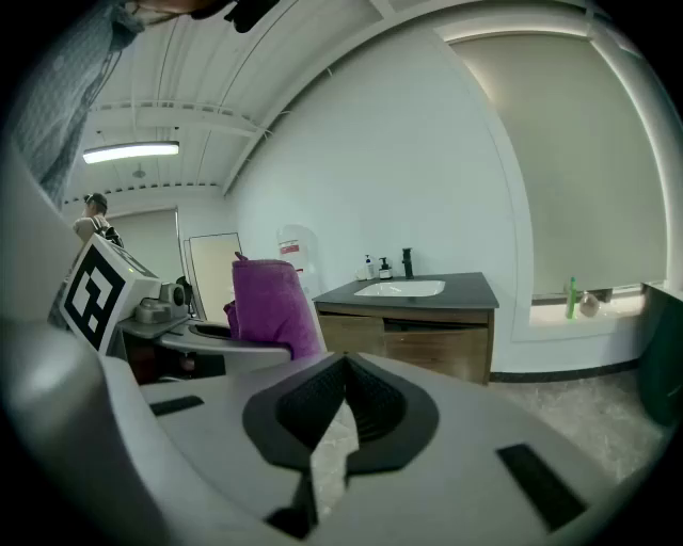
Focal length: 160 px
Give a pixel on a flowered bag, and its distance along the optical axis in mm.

Not visible.

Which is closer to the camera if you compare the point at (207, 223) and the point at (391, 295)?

The point at (391, 295).

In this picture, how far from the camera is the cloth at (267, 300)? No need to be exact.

104mm.

